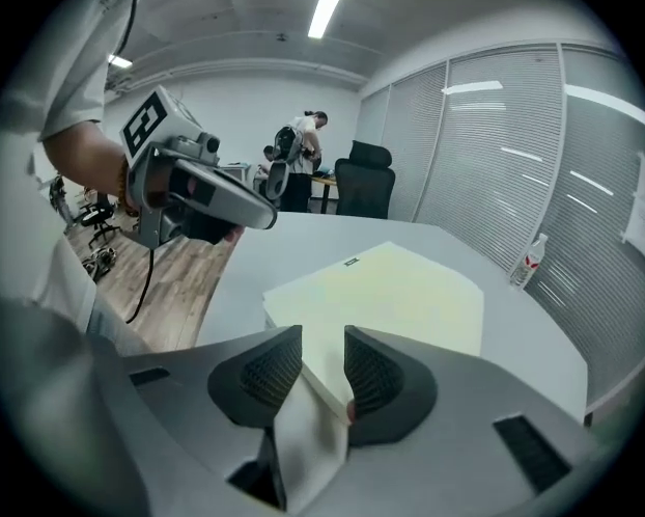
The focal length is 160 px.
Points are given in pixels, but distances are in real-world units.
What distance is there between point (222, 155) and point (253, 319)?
3.67 m

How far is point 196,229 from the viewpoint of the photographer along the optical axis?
0.17m

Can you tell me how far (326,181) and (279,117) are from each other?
214.4 cm

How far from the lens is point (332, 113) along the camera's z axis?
8.126 ft

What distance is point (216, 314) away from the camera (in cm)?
21.2

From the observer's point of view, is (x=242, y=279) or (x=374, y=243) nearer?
(x=242, y=279)

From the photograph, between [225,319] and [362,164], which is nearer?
[225,319]

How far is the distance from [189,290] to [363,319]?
4.769 ft

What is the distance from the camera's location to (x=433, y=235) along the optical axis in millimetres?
657

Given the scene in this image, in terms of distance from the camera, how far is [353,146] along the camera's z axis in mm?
919

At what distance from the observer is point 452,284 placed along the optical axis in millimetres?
236

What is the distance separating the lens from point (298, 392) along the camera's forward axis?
0.465 ft

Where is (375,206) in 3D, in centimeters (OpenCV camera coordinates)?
(40.3, -39.5, 111.1)

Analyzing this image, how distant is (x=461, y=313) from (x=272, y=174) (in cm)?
186.6

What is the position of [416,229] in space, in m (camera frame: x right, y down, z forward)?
(0.442, -0.133, 0.664)

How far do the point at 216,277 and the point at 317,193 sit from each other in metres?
3.10

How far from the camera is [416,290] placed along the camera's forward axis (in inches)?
8.68

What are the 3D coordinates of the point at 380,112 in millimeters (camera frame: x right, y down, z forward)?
(912, -2323, 1851)

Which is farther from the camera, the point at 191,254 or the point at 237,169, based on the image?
the point at 237,169

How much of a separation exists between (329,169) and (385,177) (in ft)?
3.69

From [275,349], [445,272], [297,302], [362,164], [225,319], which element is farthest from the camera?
[362,164]

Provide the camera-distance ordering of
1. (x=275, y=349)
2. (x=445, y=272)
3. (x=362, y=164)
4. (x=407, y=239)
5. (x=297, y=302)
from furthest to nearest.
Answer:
1. (x=362, y=164)
2. (x=407, y=239)
3. (x=445, y=272)
4. (x=297, y=302)
5. (x=275, y=349)

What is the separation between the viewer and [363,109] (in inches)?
90.88
